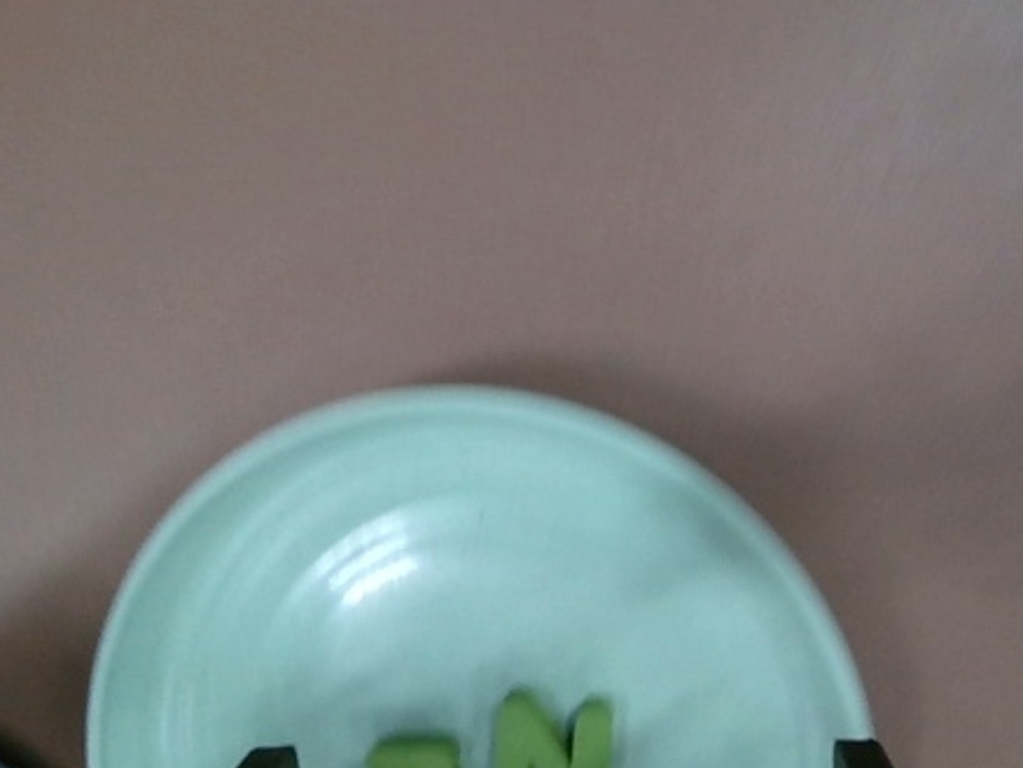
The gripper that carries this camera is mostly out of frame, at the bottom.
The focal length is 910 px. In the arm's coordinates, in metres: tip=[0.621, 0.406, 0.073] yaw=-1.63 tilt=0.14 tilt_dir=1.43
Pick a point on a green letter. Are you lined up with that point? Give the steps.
Green letter: at (533, 748)
Going straight down, the gripper lands at: (622, 625)
Offset right in the picture: about -0.024 m
Offset up in the picture: about -0.033 m
Picture right, in the arm's axes = (cos(yaw), sin(yaw)) = (cos(-1.63), sin(-1.63)) = (-0.059, -0.998)
Picture up, in the arm's axes = (-sin(yaw), cos(yaw)) = (0.998, -0.059)
Move = offset right * picture right + offset up * picture up = -0.024 * (-0.059, -0.998) + (-0.033) * (0.998, -0.059) = (-0.032, 0.026) m
New position = tip + move = (0.621, 0.406) + (-0.032, 0.026) = (0.589, 0.432) m
Distance to move = sqrt((-0.032)^2 + 0.026^2) = 0.041 m
Lined up (within 0.02 m)? 0.041 >= 0.02, so no
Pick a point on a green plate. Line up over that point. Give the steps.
Green plate: at (414, 566)
Going straight down, the gripper lands at: (622, 625)
Offset right in the picture: about -0.055 m
Offset up in the picture: about 0.015 m
Picture right, in the arm's axes = (cos(yaw), sin(yaw)) = (cos(-1.63), sin(-1.63)) = (-0.059, -0.998)
Picture up, in the arm's axes = (-sin(yaw), cos(yaw)) = (0.998, -0.059)
Move = offset right * picture right + offset up * picture up = -0.055 * (-0.059, -0.998) + 0.015 * (0.998, -0.059) = (0.018, 0.054) m
New position = tip + move = (0.621, 0.406) + (0.018, 0.054) = (0.639, 0.460) m
Distance to move = sqrt(0.018^2 + 0.054^2) = 0.057 m
Lined up already (within 0.02 m)? 0.057 >= 0.02, so no
